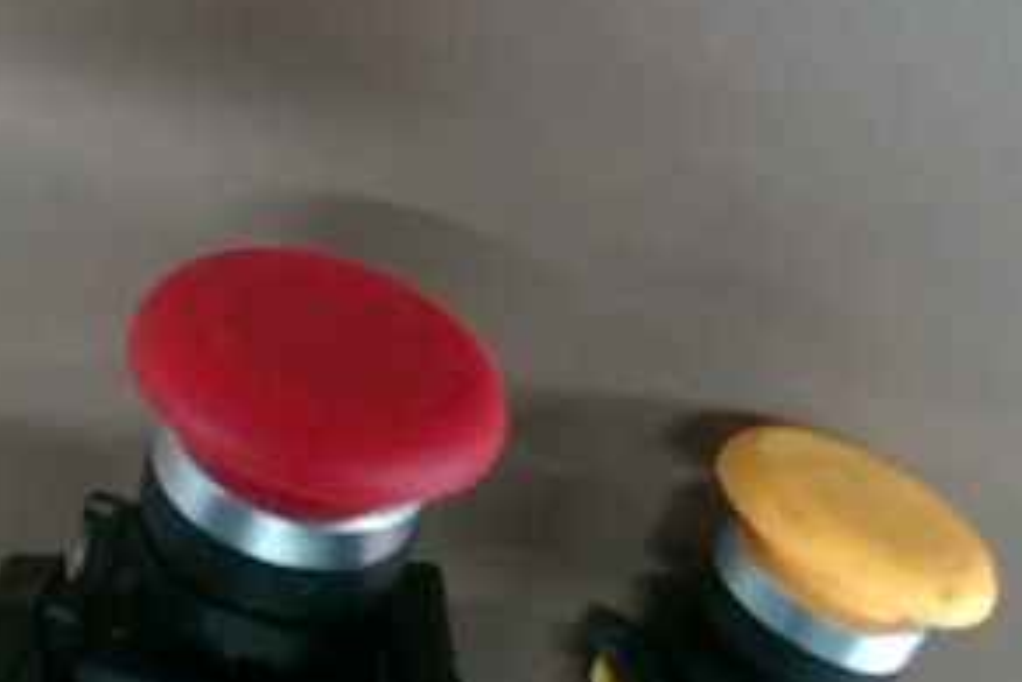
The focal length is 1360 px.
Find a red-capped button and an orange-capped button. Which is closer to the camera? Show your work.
Red-capped button: at (327, 393), depth ~ 13.6 cm
Orange-capped button: at (862, 547), depth ~ 18.2 cm
Compare the depths: 13.6 < 18.2
Closer: red-capped button
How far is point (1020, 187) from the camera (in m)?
0.194
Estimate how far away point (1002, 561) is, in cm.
20.9
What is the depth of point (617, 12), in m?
0.189
